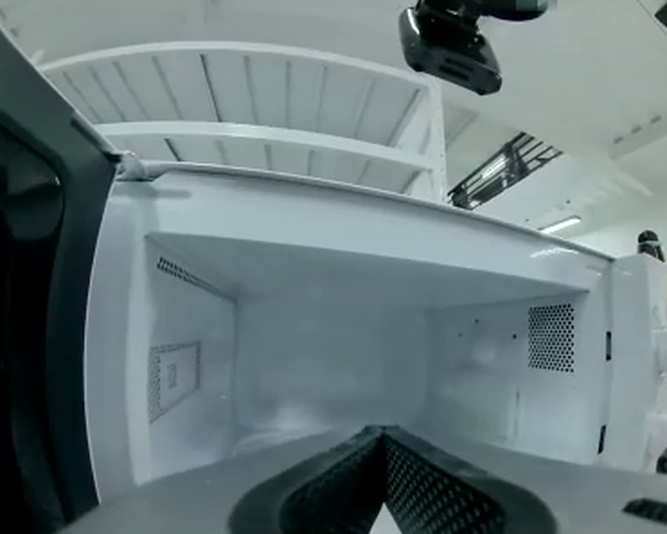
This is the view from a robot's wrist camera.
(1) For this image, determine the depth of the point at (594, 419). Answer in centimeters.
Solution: The camera is separated from the point at (594, 419) by 13.0 centimeters.
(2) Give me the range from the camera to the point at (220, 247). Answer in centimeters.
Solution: Seen from the camera, the point at (220, 247) lies at a depth of 12.7 centimeters.
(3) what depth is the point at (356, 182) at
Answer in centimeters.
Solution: The distance between the lens and the point at (356, 182) is 109.8 centimeters.
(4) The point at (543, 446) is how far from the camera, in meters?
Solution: The z-distance from the camera to the point at (543, 446) is 0.160 meters.
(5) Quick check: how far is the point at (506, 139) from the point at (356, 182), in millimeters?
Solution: The distance of the point at (506, 139) from the point at (356, 182) is about 4126 millimeters.
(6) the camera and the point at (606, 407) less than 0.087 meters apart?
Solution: no
